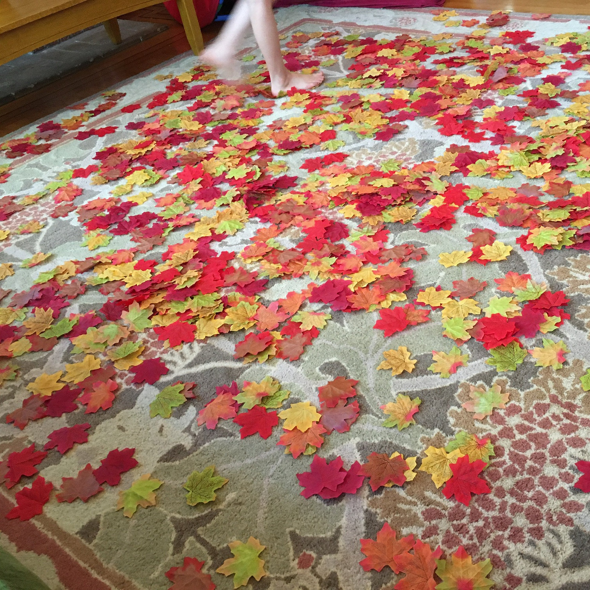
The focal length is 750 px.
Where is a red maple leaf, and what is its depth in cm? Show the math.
Location: (384, 550)
Edge pixels: (359, 563), (413, 535)
Apparent size = sqrt((413 - 359)**2 + (563 - 535)**2) = 61 px
Physical size ~ 7.6 cm
Distance = focal length * physical size / apparent size = 750 * 7.6 / 61 = 93.4 cm
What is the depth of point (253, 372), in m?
1.187
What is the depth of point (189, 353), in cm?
123.8
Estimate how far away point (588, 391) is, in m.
1.091
